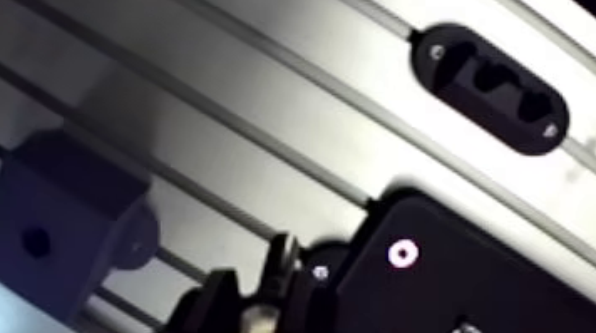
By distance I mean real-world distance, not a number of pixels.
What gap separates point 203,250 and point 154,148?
7.3 centimetres

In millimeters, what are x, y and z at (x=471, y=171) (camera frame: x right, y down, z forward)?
(107, 2, 390)

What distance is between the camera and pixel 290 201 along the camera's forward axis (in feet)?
1.30

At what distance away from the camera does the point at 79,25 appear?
38.5cm

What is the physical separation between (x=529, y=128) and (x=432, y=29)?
8.0 cm

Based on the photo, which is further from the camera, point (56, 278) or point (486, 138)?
point (486, 138)

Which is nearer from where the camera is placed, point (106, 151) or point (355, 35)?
point (355, 35)

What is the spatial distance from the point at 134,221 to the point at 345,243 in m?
0.13

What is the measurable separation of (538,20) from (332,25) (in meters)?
0.12

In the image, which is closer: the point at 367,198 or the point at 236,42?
the point at 236,42

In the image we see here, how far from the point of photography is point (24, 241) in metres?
0.34

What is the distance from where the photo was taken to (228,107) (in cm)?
38.5

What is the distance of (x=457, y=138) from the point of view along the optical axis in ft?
1.24

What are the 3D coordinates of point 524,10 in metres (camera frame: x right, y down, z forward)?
(0.133, -0.096, 0.361)

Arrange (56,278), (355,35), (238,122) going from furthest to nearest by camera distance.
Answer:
(238,122)
(355,35)
(56,278)

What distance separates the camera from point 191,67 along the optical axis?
14.99 inches

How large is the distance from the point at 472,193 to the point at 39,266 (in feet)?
0.86

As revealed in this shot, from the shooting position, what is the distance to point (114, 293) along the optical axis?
42.6 cm

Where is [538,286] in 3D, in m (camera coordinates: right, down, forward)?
(0.156, 0.078, 0.393)

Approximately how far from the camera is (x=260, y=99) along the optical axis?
1.254ft

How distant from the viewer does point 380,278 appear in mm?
399

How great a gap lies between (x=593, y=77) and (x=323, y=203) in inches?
7.23

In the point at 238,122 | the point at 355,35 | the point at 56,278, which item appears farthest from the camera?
the point at 238,122
